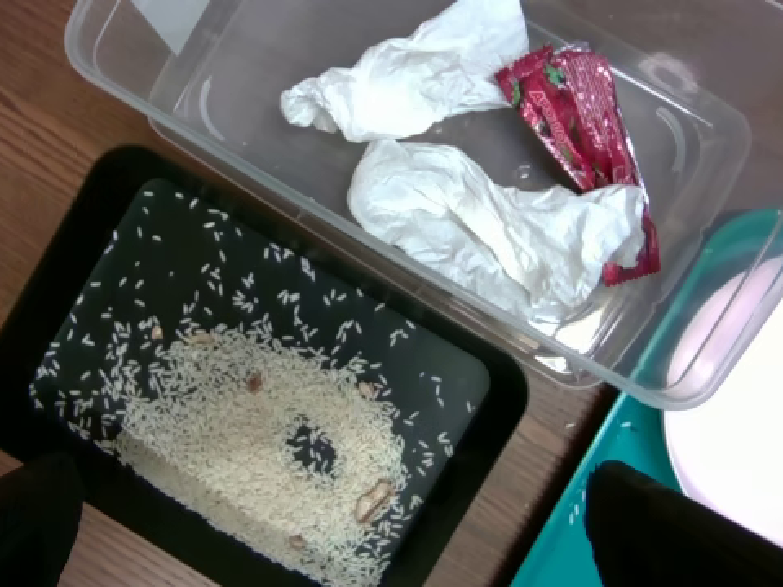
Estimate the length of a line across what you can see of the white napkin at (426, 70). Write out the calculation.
Actual span ~ 14.6 cm
Endpoints: (285, 117), (526, 38)
Span in the image = sqrt((526 - 285)**2 + (117 - 38)**2) = 254 px
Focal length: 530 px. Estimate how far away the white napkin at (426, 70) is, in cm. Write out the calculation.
Distance = focal length * actual span / span in the image = 530 * 14.6 / 254 = 30.5 cm
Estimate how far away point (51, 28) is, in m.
0.337
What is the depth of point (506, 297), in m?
0.296
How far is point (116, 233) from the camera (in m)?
0.328
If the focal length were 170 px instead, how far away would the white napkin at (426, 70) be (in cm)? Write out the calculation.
Distance = focal length * actual span / span in the image = 170 * 14.6 / 254 = 9.8 cm
